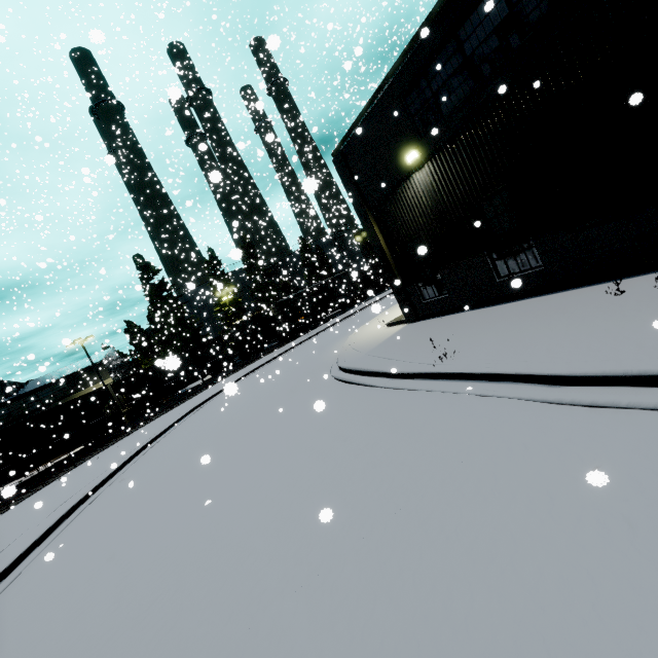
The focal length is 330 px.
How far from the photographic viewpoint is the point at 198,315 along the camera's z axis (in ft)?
170

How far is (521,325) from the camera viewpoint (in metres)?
7.66

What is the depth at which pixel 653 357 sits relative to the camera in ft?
14.0

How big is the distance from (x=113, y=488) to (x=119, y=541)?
5.77 m

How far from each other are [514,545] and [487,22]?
10510 millimetres

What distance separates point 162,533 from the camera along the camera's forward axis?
659 cm

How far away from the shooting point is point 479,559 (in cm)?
303

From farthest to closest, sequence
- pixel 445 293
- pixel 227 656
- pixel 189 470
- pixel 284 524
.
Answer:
pixel 445 293 > pixel 189 470 > pixel 284 524 > pixel 227 656

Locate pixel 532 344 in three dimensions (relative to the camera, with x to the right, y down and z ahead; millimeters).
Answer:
(3930, 308, 6367)

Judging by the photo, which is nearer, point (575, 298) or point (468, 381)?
point (468, 381)

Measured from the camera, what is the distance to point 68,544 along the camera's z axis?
850 centimetres

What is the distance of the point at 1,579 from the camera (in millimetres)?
8016

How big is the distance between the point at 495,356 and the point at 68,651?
26.9ft

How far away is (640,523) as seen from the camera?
2689 mm

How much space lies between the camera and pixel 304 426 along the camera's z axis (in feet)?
28.8

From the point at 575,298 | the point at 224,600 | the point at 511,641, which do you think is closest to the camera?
the point at 511,641

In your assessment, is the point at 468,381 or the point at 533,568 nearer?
the point at 533,568

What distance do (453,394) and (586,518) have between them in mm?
3608

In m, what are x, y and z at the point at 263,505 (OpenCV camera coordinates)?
(-1.15, 3.12, 5.82)

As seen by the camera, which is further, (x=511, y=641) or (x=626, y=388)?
(x=626, y=388)

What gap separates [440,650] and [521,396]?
12.2 feet

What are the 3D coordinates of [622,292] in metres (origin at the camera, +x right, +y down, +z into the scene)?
(5.91, -0.74, 6.63)

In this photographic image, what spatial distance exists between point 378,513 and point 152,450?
1457 centimetres
